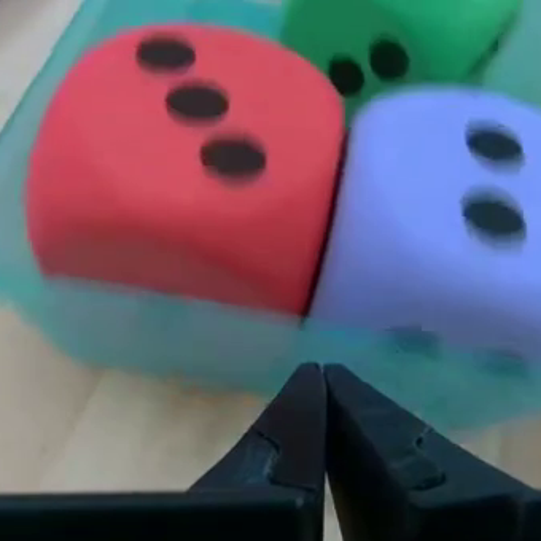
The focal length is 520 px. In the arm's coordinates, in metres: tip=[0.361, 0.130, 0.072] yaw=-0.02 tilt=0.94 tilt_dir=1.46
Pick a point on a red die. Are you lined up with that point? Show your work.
Red die: at (185, 159)
Where the gripper would land if it went straight down: (275, 472)
Error right in the picture ≈ -0.033 m
Error up in the picture ≈ 0.054 m
Picture right, in the arm's axes = (cos(yaw), sin(yaw)) = (cos(-0.02), sin(-0.02)) = (1.000, -0.020)
Picture up, in the arm's axes = (-sin(yaw), cos(yaw)) = (0.020, 1.000)
Move = error right × picture right + error up × picture up = -0.033 × (1.000, -0.020) + 0.054 × (0.020, 1.000) = (-0.032, 0.055) m
Target = tip + move = (0.361, 0.130) + (-0.032, 0.055) = (0.329, 0.185) m
Distance to move = √((-0.032)² + 0.055²) = 0.064 m
Lined up (within 0.02 m)? 0.064 ≥ 0.02, so no
